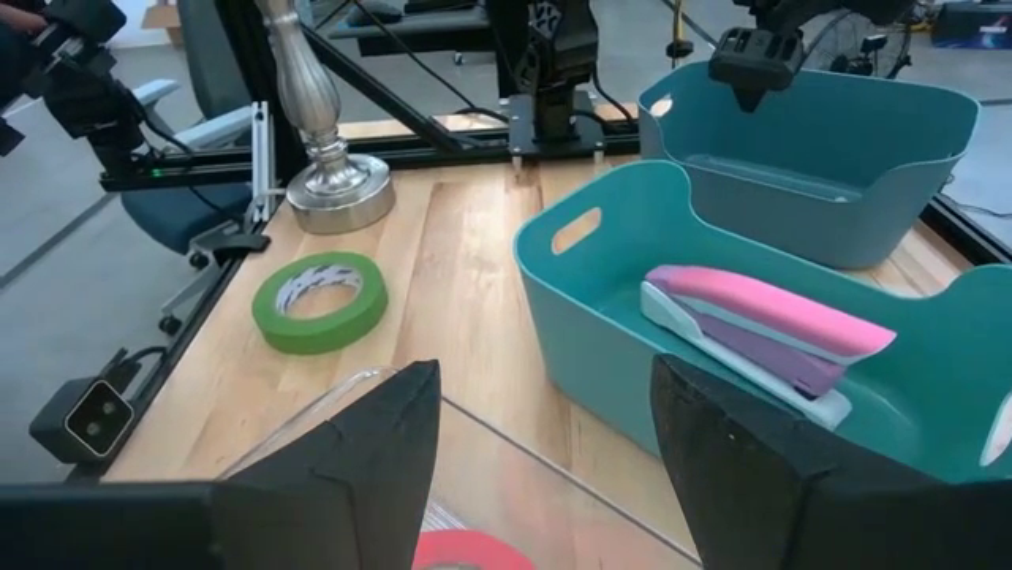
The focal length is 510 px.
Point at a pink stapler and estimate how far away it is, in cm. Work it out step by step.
Location: (788, 341)
Opposite edges: (671, 266), (844, 371)
Size in the image = √((844 − 671)² + (371 − 266)²) = 202 px
True size ≈ 14.0 cm
Depth = focal length × true size / size in the image = 510 × 14.0 / 202 = 35.3 cm
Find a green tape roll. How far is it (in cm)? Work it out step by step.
Location: (324, 333)
Opposite edges: (257, 324), (383, 282)
Size in the image = √((383 − 257)² + (324 − 282)²) = 133 px
True size ≈ 11.4 cm
Depth = focal length × true size / size in the image = 510 × 11.4 / 133 = 43.7 cm
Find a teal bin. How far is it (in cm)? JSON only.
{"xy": [819, 171], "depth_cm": 57.3}
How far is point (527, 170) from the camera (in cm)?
66.9
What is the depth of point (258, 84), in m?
0.617
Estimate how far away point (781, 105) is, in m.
0.564
